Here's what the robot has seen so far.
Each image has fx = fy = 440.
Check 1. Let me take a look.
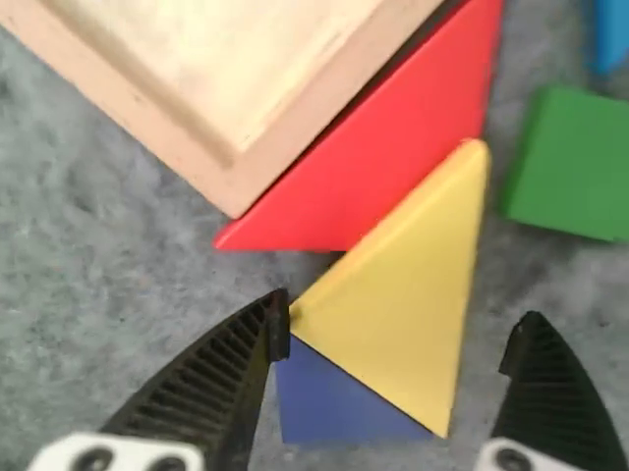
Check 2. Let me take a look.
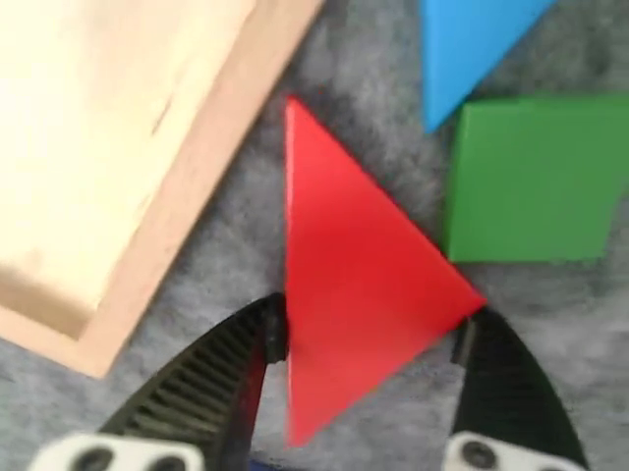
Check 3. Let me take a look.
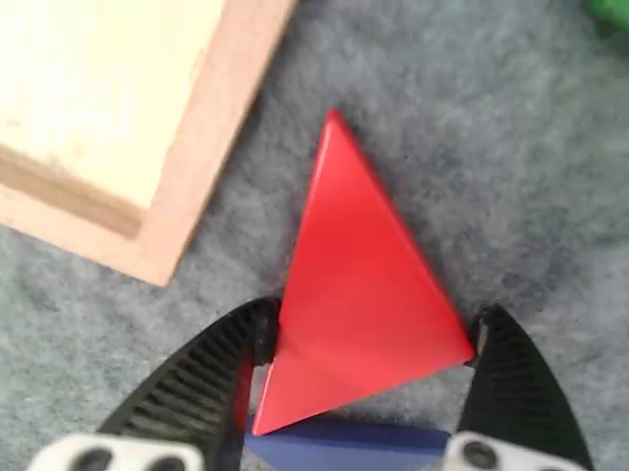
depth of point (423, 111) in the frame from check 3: 3.5 in
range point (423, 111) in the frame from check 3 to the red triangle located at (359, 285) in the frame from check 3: 1.6 in
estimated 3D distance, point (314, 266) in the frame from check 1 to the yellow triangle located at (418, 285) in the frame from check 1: 1.2 in
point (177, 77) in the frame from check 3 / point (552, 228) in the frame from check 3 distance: 3.4 in
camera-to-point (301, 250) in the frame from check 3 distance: 4.0 in
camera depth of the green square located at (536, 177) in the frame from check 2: 3.6 in
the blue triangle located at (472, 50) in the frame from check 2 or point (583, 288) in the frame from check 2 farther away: point (583, 288) in the frame from check 2
